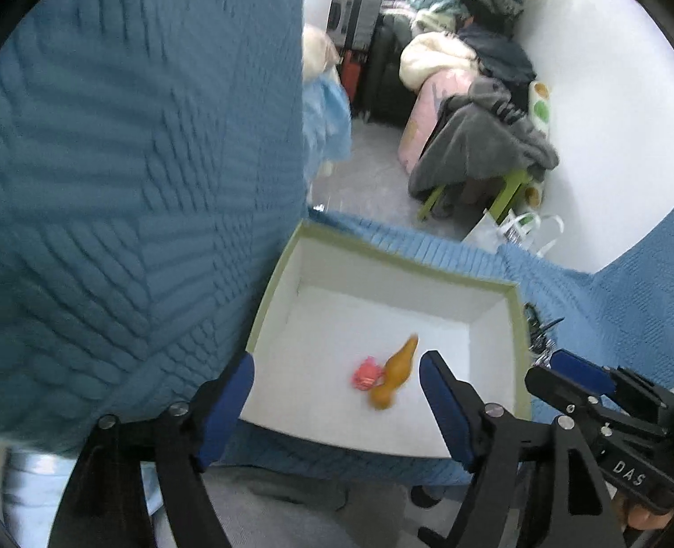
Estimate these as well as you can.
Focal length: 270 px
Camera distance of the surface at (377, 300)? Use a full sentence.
Relative to the camera, the surface at (377, 300) sits at a depth of 12.9 in.

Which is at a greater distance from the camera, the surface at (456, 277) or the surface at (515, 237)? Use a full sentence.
Of the surface at (456, 277) and the surface at (515, 237), the one farther from the camera is the surface at (515, 237).

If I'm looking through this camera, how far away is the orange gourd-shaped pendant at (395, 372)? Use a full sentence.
The orange gourd-shaped pendant at (395, 372) has a depth from the camera of 10.3 in.

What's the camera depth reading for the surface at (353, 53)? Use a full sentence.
In this image, the depth of the surface at (353, 53) is roughly 44.7 in.

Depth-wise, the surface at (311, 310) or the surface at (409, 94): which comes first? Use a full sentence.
Between the surface at (311, 310) and the surface at (409, 94), the lens is nearest to the surface at (311, 310).

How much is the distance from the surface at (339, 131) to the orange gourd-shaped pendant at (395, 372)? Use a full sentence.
The straight-line distance between the surface at (339, 131) and the orange gourd-shaped pendant at (395, 372) is 21.2 in.

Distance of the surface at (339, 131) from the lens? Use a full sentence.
The distance from the camera to the surface at (339, 131) is 22.7 in.

